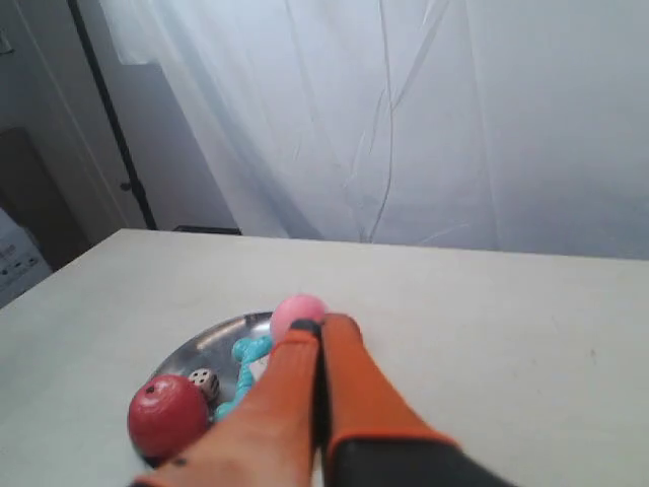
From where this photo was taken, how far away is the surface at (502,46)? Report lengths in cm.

69.4 centimeters, roughly.

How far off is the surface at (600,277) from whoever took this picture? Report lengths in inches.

Maybe 24.2 inches.

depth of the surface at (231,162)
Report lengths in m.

The depth is 1.092 meters.

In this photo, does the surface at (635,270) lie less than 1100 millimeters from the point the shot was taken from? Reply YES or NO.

YES

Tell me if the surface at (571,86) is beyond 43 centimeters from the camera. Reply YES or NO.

YES

